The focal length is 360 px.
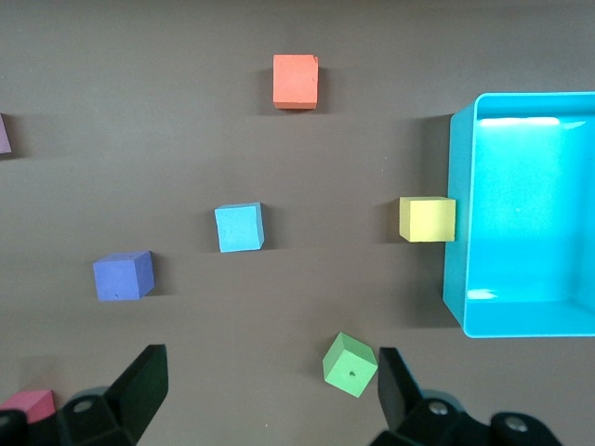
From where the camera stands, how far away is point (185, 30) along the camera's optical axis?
52.3 centimetres

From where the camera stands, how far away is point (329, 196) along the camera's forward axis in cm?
55.8

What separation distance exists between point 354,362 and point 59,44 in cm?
64.6

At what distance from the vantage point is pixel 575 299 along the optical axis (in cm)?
56.4

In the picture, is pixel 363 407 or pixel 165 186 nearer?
pixel 165 186

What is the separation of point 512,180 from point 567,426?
1.433 feet

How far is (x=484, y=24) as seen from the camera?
51.7cm

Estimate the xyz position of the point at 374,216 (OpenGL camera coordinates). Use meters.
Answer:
(0.116, 0.012, -0.562)

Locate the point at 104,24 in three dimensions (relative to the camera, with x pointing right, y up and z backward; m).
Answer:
(-0.287, 0.294, -0.523)

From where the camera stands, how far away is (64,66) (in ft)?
1.749

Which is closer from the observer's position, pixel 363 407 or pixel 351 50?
pixel 351 50

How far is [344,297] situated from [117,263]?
1.137 ft

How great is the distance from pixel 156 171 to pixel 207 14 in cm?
24.3

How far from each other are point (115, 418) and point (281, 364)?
0.524 meters

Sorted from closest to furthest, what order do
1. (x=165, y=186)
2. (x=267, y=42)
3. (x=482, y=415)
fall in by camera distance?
(x=267, y=42)
(x=165, y=186)
(x=482, y=415)

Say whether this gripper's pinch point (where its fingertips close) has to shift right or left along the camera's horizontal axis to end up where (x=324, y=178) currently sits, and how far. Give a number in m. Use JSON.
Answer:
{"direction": "right", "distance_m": 0.049}

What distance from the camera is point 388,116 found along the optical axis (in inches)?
21.19

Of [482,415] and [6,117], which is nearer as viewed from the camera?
[6,117]

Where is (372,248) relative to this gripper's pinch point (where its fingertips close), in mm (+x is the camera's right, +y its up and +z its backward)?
(125, 22, -406)

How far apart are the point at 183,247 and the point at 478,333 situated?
45.1 centimetres

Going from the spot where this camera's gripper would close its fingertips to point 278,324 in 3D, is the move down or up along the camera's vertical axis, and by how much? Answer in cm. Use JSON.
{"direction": "down", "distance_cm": 10.5}

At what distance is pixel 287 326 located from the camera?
59.1cm

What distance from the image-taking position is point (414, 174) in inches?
21.69

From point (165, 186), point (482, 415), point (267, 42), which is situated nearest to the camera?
point (267, 42)

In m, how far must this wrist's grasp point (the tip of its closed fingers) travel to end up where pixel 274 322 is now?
0.439

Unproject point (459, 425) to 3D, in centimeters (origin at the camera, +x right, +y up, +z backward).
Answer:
(4.4, -5.5, -9.8)

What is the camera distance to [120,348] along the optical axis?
59.9 cm
